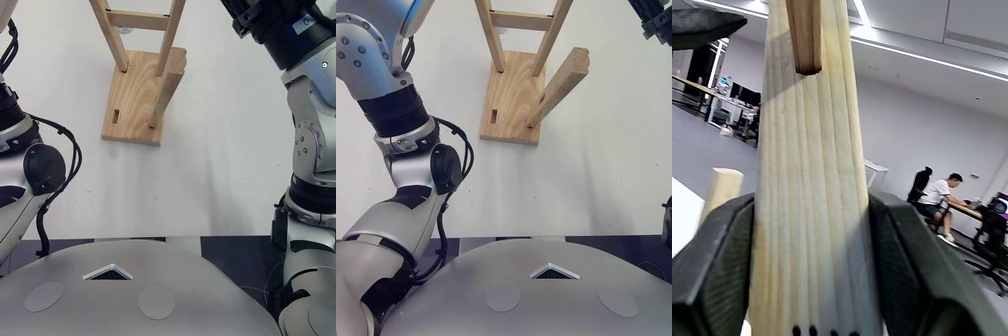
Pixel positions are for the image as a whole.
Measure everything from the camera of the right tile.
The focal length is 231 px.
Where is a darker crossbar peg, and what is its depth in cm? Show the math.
Pixel: (803, 22)
Edge pixels: (788, 22), (820, 21)
Span in pixels = √((820 − 788)² + (22 − 21)²) = 32 px
True span ≈ 1.1 cm
Depth = focal length × true span / span in pixels = 231 × 1.1 / 32 = 7.9 cm
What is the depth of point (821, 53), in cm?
9.1
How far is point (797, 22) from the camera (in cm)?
7.7
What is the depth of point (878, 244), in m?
0.072
